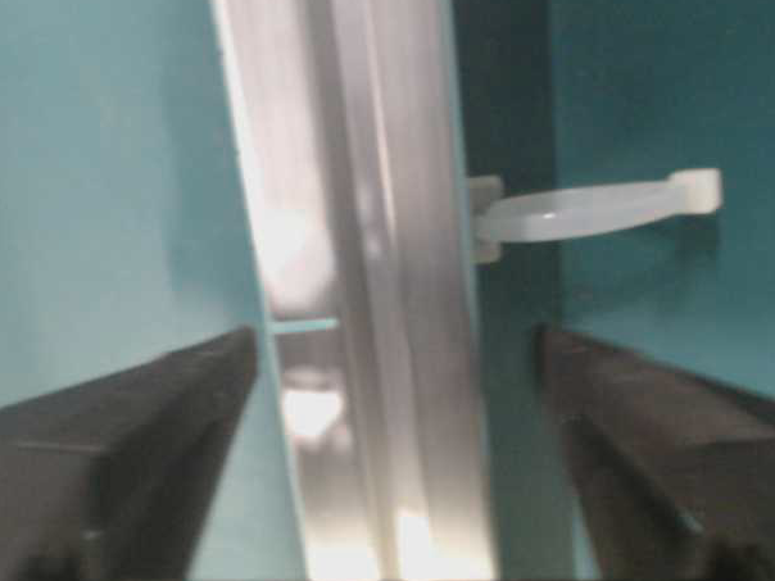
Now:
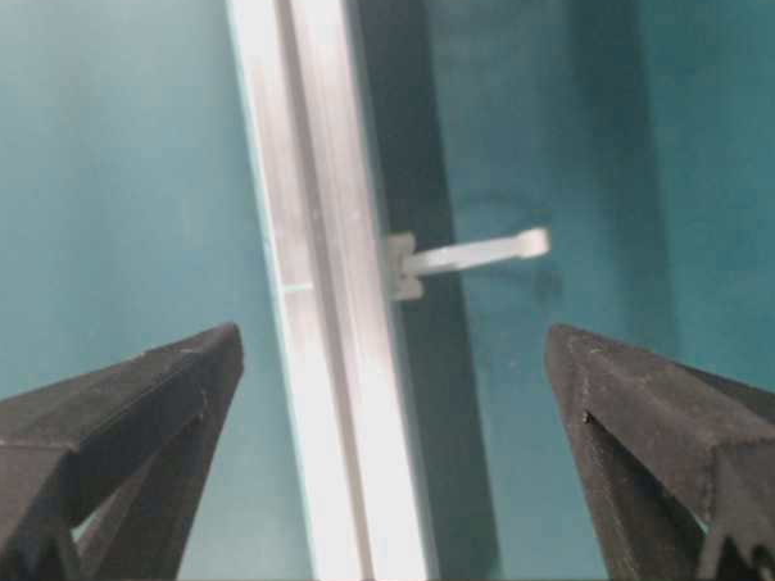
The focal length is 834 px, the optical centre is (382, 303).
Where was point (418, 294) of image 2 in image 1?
[497, 257]
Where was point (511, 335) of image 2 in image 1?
[632, 327]
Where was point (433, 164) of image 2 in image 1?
[540, 53]
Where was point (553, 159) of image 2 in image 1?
[743, 53]
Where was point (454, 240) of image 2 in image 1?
[556, 180]
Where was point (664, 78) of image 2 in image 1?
out of view
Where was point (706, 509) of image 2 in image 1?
on the gripper
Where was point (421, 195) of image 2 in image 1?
[515, 105]
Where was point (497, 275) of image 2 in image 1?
[623, 238]
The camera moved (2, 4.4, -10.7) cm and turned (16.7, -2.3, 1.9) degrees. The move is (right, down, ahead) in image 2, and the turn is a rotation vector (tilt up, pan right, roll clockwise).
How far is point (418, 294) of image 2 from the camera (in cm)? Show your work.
In image 1: (497, 257)
Lens distortion: small
Without the rotation = (497, 257) rotated by (-16.7, 2.3, -1.9) degrees = (538, 500)
Parallax in y = 500 - 294 = 206 px
Pixels from centre = 500 - 303 = 197 px
Depth = (focal length * move down - pixels from centre * move ahead) / parallax = (834 * 4.4 - 197 * (-10.7)) / 206 = (3669.6 - (-2107.9)) / 206 = 5777.5 / 206 = 28.0 cm
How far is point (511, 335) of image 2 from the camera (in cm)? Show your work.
In image 1: (632, 327)
Lens distortion: small
Without the rotation = (632, 327) rotated by (-16.7, 2.3, -1.9) degrees = (688, 572)
Parallax in y = 572 - 335 = 237 px
Pixels from centre = 572 - 303 = 269 px
Depth = (focal length * move down - pixels from centre * move ahead) / parallax = (834 * 4.4 - 269 * (-10.7)) / 237 = (3669.6 - (-2878.3)) / 237 = 6547.9 / 237 = 27.6 cm
